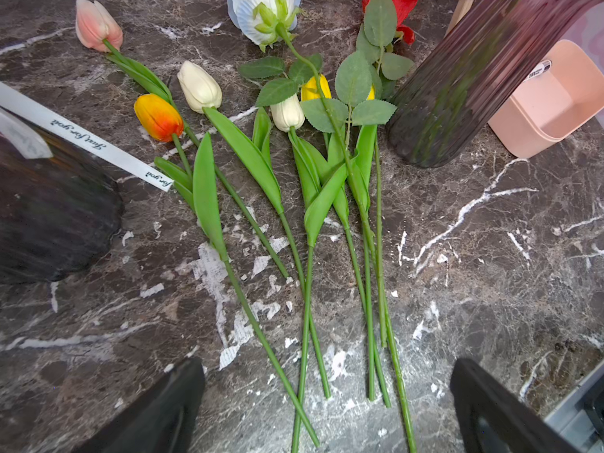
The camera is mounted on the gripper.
Someone behind the camera has a finger on the slim leaf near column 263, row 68. Should I tell them to slide it left or right to reach the red rose near column 401, row 7?
Answer: Right.
From the camera's view, which side of the red rose near column 401, row 7 faces away from the slim leaf, right or left, so a sideways reach there won't hit the slim leaf?
Answer: Right.
